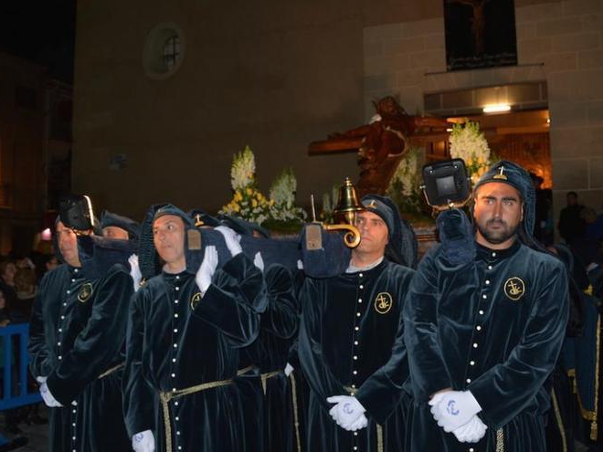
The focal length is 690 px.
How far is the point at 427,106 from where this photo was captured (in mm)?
13396

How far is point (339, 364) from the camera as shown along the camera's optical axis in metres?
3.83

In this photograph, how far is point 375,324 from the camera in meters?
3.82

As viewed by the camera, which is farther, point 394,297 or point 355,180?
point 355,180

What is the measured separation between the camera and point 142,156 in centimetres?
1586

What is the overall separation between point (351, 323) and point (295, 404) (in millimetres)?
1343

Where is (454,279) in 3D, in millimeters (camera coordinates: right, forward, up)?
(739, 3322, -260)

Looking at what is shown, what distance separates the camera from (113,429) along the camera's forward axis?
4.29 metres

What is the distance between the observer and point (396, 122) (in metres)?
9.05

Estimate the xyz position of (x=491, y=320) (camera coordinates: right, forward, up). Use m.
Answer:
(0.89, 3.21, -0.44)

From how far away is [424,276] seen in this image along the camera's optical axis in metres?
3.38

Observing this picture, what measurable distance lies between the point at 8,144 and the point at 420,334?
90.0 ft

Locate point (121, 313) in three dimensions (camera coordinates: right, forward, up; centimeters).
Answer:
(-114, 431, -55)

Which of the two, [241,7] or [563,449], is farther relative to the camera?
[241,7]

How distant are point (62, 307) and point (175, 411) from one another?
1238 mm

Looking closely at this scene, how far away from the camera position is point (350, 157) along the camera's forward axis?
13.9 m

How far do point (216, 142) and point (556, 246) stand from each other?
35.0 feet

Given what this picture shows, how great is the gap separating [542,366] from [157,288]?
7.11ft

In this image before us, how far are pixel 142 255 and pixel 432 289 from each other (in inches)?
72.2

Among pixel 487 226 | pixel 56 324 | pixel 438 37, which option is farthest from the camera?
pixel 438 37

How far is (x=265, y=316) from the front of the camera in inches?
174

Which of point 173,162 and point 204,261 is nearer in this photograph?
point 204,261

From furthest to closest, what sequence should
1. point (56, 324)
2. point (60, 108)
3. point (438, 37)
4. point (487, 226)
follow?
1. point (60, 108)
2. point (438, 37)
3. point (56, 324)
4. point (487, 226)
